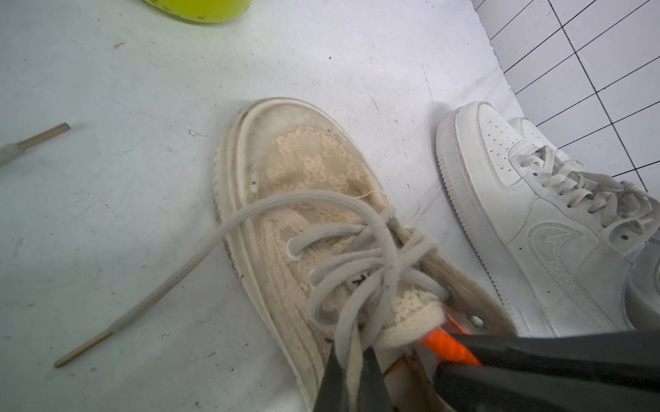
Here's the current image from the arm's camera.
Q1. Calculate the distance from the spot at pixel (562, 58) to the orange insole near (446, 344). Tell me briefly.
A1. I get 62.7 centimeters.

Q2. What's the z-distance of the spot at pixel (637, 298) from the camera? Tell me briefly.
A2. It's 16.9 centimeters away.

Q3. Which is closer to the camera if you compare the spot at pixel (57, 114) and the orange insole near (446, 344)? Tell me briefly.
A3. The orange insole near (446, 344) sits closer.

Q4. Would you say the spot at pixel (223, 311) or the spot at pixel (562, 58) is farther from the camera? Tell me briefly.
A4. That would be the spot at pixel (562, 58).

Q5. From the camera, how far is the spot at pixel (537, 234)? Tell me briefly.
A5. I'd estimate 20.8 centimeters.

Q6. Is the spot at pixel (259, 180) nearer to the camera than the spot at pixel (412, 74), or the other way round? Tell me briefly.
A6. The spot at pixel (259, 180) is closer.

Q7. Say how far the spot at pixel (223, 311) is from the spot at pixel (412, 74). Tell me briefly.
A7. Somewhere around 30.4 centimeters.

